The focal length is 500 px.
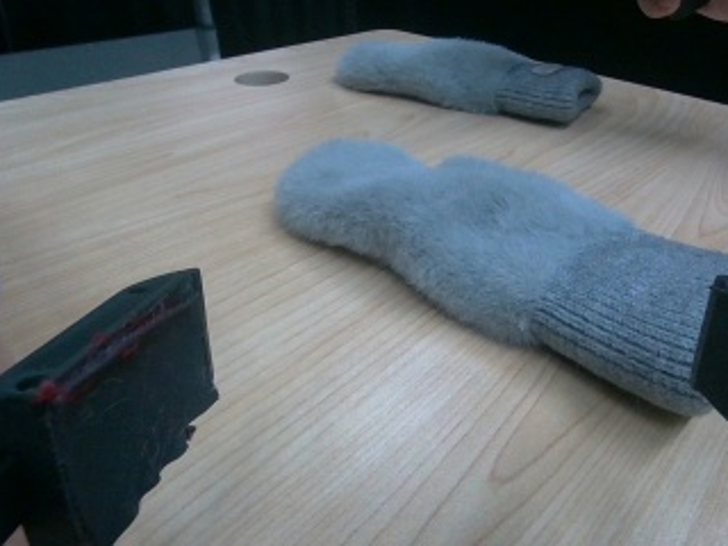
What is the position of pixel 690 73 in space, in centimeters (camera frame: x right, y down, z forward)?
(32.6, -19.9, 46.4)

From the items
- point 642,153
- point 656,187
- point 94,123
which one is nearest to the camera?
point 656,187

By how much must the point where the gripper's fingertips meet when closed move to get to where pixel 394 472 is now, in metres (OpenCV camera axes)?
(-0.010, 0.051, 0.032)

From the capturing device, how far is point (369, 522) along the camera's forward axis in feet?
0.435

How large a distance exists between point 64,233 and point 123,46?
1.188 meters

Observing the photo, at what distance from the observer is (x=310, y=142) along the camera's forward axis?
1.131ft

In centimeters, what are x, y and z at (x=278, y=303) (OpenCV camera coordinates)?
(-3.5, 1.3, 20.8)

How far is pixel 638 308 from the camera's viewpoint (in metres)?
0.150

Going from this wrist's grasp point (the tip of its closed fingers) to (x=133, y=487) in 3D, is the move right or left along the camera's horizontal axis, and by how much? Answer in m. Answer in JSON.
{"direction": "left", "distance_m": 0.051}

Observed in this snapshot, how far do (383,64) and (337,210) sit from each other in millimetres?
238

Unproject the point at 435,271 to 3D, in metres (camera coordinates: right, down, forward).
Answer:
(0.029, 0.000, 0.193)

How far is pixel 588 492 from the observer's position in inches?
5.34

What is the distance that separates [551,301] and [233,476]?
0.116 metres

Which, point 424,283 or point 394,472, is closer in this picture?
point 394,472

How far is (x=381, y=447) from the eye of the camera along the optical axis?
151mm

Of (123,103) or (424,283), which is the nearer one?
(424,283)

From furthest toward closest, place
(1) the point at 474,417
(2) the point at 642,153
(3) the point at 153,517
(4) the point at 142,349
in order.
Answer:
1. (2) the point at 642,153
2. (1) the point at 474,417
3. (3) the point at 153,517
4. (4) the point at 142,349

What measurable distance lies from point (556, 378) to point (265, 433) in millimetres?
101

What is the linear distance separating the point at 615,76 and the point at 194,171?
0.466 meters

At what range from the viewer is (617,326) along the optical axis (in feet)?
0.494

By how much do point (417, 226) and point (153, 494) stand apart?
12.9 centimetres

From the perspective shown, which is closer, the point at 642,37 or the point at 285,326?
the point at 285,326

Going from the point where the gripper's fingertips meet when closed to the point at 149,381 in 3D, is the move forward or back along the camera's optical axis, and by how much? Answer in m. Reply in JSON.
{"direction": "back", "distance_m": 0.039}

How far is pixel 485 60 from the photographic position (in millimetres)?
384

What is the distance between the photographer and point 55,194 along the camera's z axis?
0.291m

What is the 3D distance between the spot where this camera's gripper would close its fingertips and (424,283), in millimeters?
86

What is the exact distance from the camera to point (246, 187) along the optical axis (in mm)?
292
